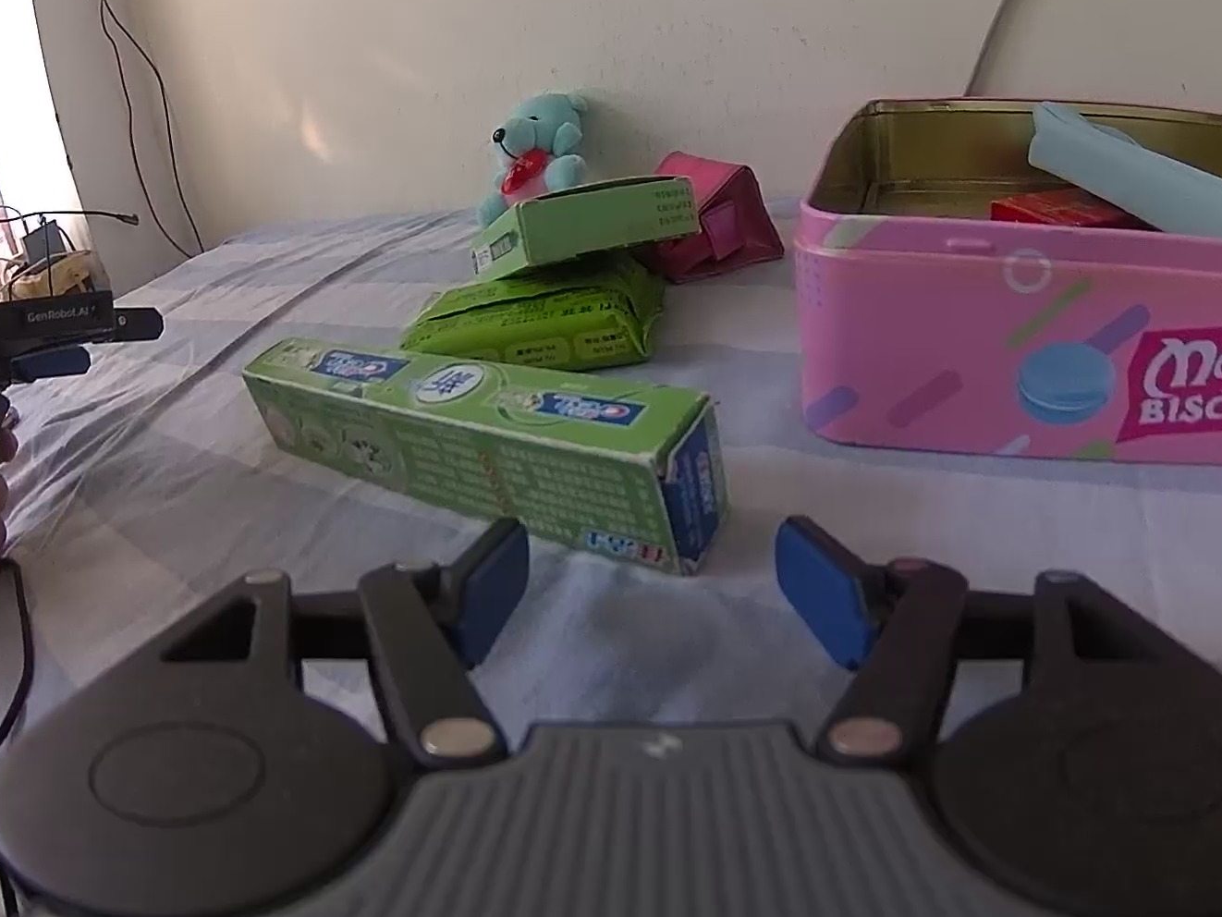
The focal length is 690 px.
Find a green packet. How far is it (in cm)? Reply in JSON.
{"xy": [543, 315], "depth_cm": 26.8}
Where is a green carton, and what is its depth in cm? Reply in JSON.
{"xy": [590, 232], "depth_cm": 27.2}
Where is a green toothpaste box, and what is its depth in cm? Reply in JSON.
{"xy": [479, 440], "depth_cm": 18.0}
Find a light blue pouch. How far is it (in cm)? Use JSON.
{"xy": [1172, 181], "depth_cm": 25.4}
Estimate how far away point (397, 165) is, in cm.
60.5
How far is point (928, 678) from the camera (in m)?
0.065
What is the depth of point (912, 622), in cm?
7.8
